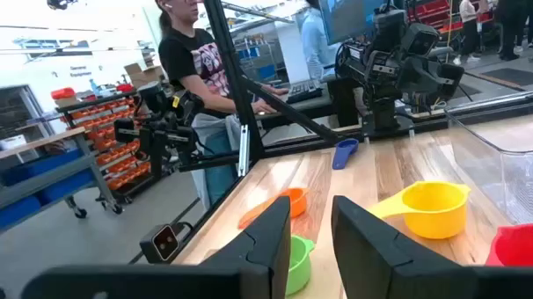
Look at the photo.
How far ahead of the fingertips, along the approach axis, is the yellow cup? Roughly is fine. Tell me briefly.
Roughly 25 centimeters ahead of the tips.
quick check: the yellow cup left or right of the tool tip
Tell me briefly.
Right for the yellow cup.
